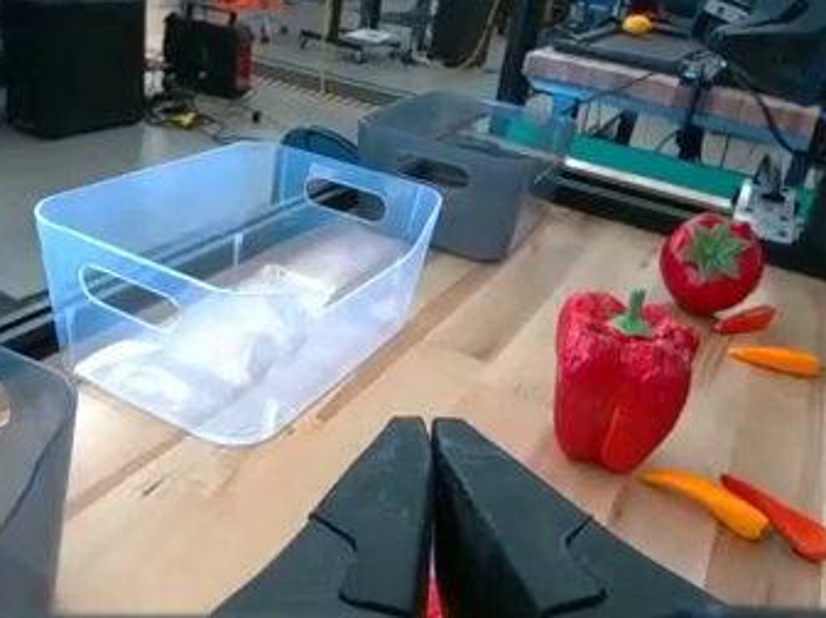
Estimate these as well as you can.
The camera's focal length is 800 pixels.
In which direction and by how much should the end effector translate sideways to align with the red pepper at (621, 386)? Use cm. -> Right by 10.3 cm.
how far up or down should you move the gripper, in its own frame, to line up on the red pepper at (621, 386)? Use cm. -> Down by 9.1 cm.
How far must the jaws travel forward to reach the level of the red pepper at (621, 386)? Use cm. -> 22.2 cm.
